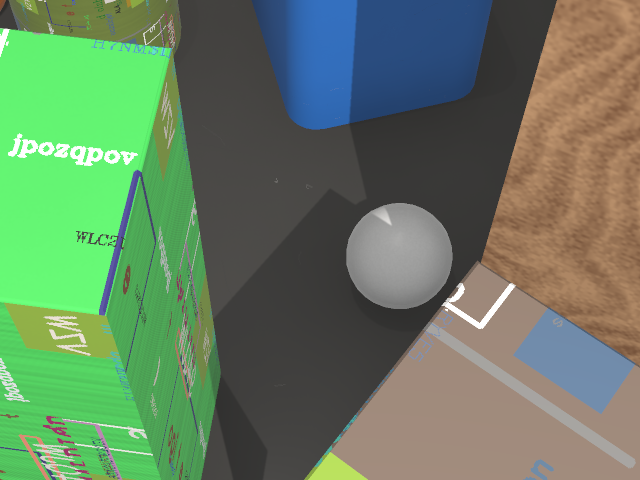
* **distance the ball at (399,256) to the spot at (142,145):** 0.184 m.
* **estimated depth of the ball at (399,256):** 0.427 m.
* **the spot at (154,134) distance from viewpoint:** 0.264 m.
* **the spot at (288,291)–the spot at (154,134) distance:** 0.204 m.
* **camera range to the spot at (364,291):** 0.440 m.
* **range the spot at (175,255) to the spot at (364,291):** 0.141 m.
